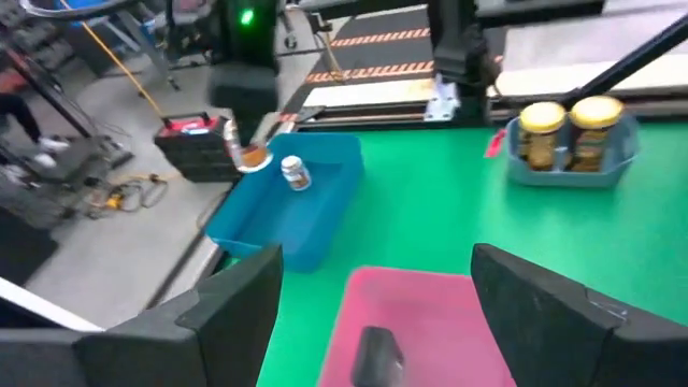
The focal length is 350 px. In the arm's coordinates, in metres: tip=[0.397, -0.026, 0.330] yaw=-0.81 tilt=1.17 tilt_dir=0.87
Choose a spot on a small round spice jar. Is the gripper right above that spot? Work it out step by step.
Small round spice jar: at (543, 116)
Where the gripper would land: below the image
Offset right in the image ≈ 0.200 m
Offset up in the image ≈ 0.333 m
Image right, in the arm's axes = (cos(yaw), sin(yaw)) = (cos(-0.81), sin(-0.81)) = (0.689, -0.724)
Image up, in the arm's axes = (-sin(yaw), cos(yaw)) = (0.724, 0.689)
Move = offset right × image right + offset up × image up = 0.200 × (0.689, -0.724) + 0.333 × (0.724, 0.689) = (0.379, 0.085) m
Goal = tip + move = (0.397, -0.026) + (0.379, 0.085) = (0.776, 0.059) m
Distance to move = √(0.379² + 0.085²) = 0.388 m
Lined up (within 0.02 m)? 0.388 ≥ 0.02, so no
